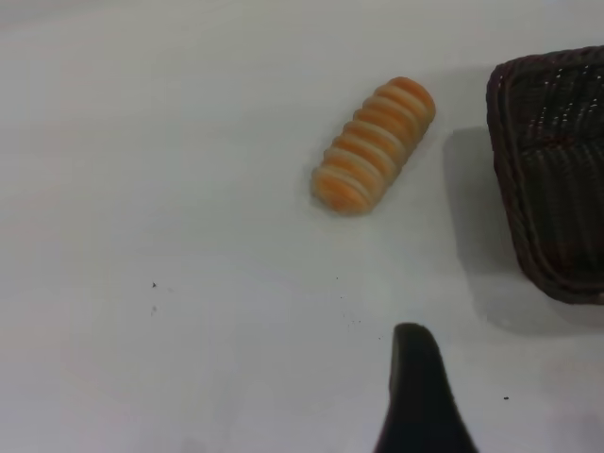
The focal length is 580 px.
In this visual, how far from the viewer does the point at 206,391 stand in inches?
18.01

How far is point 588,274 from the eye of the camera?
480 millimetres

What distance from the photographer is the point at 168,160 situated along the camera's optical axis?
53.9 cm

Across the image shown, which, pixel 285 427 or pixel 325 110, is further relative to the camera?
pixel 325 110

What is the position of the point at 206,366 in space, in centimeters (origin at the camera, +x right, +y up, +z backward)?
(-8.2, -10.7, -46.5)

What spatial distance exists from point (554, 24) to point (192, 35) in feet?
1.244

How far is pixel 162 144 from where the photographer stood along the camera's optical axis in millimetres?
546

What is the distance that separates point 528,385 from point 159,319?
0.992 feet

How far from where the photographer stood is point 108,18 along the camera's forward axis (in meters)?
0.605

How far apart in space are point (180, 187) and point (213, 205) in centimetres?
3.6

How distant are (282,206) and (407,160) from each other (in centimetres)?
12.6

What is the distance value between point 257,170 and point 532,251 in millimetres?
250

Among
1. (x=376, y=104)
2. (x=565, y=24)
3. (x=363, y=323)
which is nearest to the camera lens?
(x=363, y=323)

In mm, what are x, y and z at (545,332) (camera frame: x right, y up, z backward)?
(197, -82, -483)

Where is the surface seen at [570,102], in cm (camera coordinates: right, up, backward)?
(22.5, 11.3, -50.1)

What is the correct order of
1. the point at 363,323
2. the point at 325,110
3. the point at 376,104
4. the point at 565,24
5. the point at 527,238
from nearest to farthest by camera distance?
the point at 527,238 < the point at 363,323 < the point at 376,104 < the point at 325,110 < the point at 565,24

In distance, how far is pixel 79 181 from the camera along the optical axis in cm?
52.8

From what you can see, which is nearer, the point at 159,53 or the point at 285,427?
the point at 285,427

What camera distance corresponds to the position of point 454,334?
0.481 meters

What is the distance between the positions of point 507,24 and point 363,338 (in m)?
0.375

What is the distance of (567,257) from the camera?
1.603 feet

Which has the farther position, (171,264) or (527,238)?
(171,264)

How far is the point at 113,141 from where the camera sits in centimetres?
54.6
